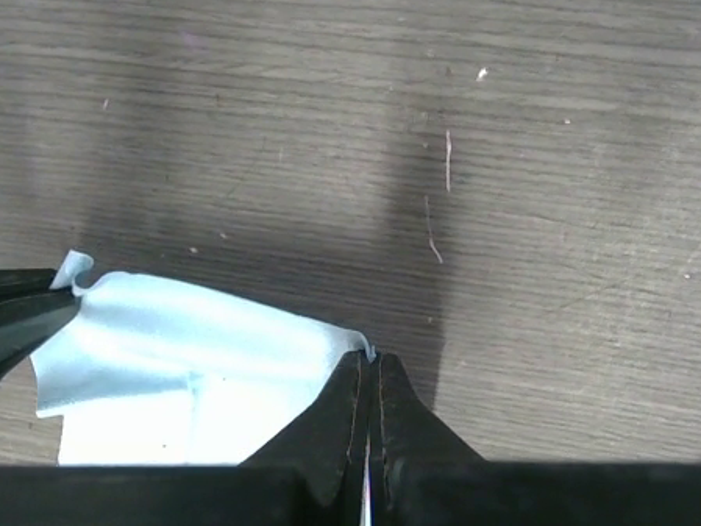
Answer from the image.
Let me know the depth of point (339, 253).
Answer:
7.5 in
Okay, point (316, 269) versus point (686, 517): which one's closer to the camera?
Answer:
Point (686, 517)
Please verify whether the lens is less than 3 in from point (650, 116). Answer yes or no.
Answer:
No
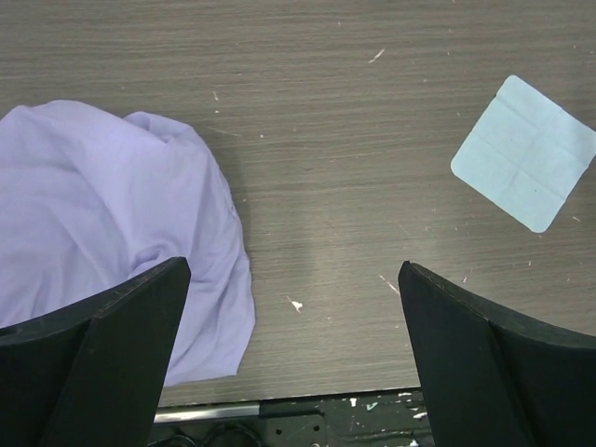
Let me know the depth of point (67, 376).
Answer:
2.8 in
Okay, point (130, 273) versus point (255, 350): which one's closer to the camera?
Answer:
Point (130, 273)
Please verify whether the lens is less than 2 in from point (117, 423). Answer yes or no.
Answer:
No
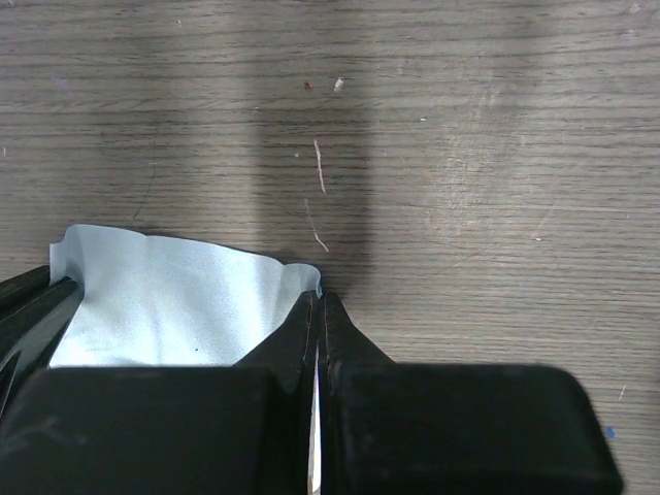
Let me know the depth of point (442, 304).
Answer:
5.8 in
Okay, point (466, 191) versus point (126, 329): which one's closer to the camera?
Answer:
Point (466, 191)
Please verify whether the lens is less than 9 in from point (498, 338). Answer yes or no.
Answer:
Yes
